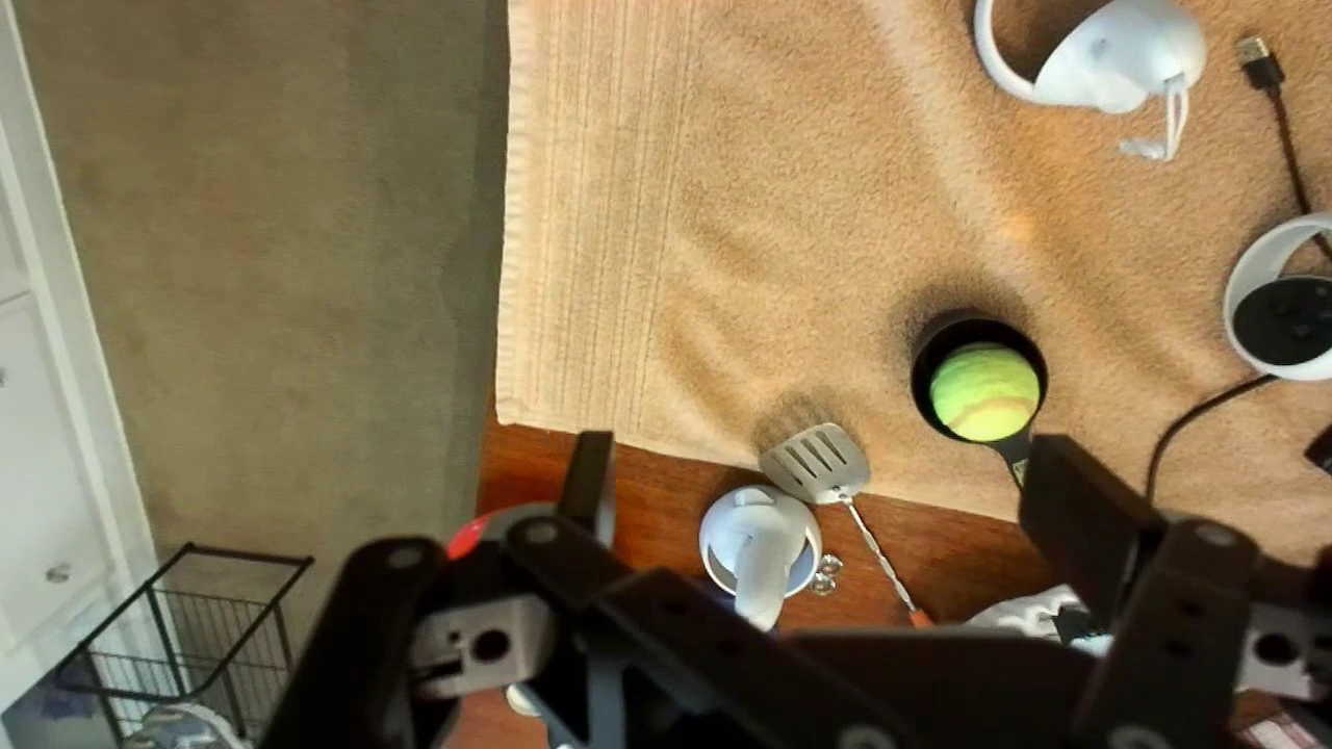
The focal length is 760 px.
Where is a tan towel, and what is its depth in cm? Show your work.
Location: (782, 228)
Edge pixels: (504, 261), (1234, 261)
Size in the image = 1234 - 504 = 730 px
Actual size ~ 45.9 cm
Depth = focal length * actual size / size in the image = 760 * 45.9 / 730 = 47.8 cm
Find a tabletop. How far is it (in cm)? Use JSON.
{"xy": [667, 500], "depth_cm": 59.2}
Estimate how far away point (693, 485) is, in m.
0.583
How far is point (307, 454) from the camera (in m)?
1.583
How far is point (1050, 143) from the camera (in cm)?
44.7
